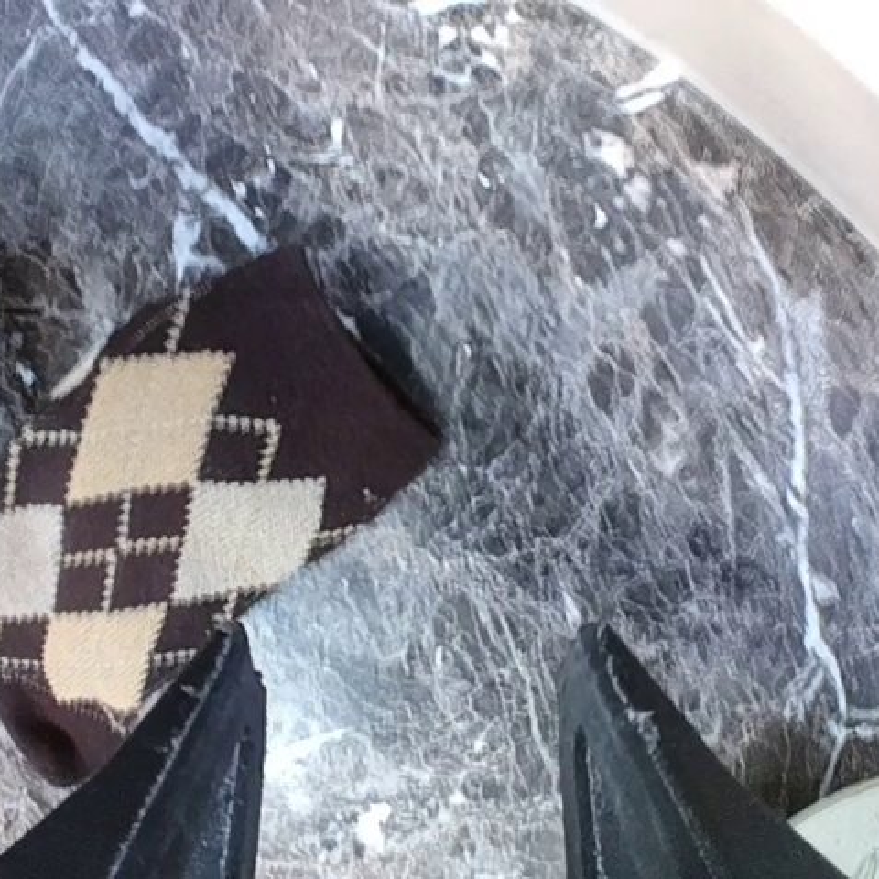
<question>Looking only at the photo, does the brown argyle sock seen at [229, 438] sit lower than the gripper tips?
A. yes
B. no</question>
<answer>B</answer>
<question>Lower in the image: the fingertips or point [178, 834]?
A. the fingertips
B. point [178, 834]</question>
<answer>B</answer>
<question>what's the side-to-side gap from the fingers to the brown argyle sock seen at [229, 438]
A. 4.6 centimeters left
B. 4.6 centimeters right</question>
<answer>A</answer>
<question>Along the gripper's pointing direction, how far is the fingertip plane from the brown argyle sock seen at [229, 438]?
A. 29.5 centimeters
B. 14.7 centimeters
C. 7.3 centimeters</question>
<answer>C</answer>
